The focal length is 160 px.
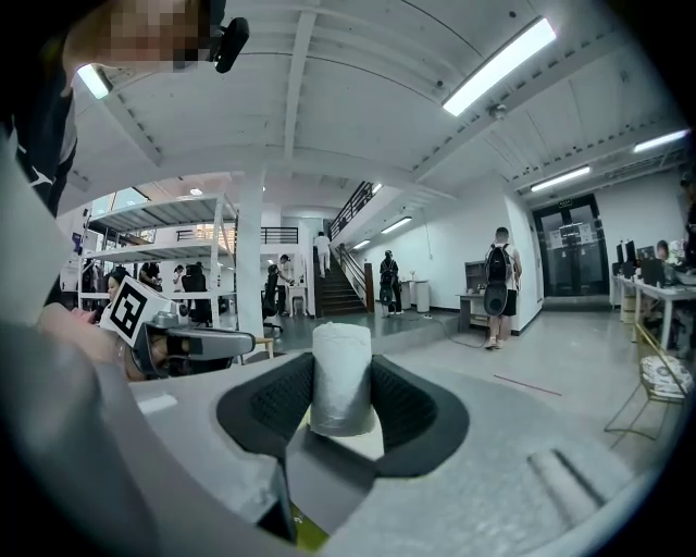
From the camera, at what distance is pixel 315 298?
3.841 m

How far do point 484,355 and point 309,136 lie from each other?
3.634 m

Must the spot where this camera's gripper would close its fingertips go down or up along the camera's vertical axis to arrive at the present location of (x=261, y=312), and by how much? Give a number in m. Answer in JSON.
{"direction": "down", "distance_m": 0.375}

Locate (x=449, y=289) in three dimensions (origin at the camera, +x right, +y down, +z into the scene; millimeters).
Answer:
(2263, 325, 3219)

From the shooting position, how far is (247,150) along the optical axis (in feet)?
5.478

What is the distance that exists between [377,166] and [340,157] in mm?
605

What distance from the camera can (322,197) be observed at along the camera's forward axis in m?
6.109

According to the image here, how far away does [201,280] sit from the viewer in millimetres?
1969

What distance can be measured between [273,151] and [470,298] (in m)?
3.856

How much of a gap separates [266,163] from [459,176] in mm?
3292

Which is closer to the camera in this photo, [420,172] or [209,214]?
[209,214]

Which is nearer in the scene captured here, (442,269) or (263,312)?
(263,312)

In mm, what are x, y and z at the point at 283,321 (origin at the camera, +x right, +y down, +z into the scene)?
(-1377, 1029, 3433)

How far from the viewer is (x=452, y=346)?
2.137m

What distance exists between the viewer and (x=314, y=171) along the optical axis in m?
2.045

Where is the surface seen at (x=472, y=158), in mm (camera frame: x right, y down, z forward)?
(2055, -1892, 1928)

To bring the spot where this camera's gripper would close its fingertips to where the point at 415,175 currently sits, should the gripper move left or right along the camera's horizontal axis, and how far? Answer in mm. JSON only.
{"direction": "right", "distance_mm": 1188}

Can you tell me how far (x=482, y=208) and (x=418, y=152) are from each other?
1.634 meters

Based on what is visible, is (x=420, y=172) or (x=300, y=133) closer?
(x=300, y=133)

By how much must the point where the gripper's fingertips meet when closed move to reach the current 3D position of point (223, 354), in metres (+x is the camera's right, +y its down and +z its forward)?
(-0.137, 0.041, 0.051)

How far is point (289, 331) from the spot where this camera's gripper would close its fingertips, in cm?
288.6

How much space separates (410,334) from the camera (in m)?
2.361

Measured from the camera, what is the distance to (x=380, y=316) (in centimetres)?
356.8

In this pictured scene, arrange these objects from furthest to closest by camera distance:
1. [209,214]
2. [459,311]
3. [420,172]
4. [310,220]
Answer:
1. [310,220]
2. [459,311]
3. [420,172]
4. [209,214]

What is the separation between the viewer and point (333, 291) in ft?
14.850

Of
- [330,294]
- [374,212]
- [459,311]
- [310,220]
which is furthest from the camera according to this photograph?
[310,220]

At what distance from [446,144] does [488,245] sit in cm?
186.4
